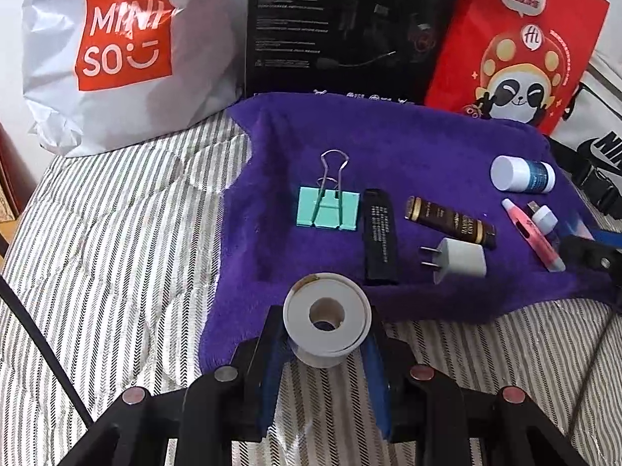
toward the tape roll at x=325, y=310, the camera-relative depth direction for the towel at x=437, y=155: closer
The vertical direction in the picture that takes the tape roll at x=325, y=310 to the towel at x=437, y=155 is up.
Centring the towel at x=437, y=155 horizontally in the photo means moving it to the left.
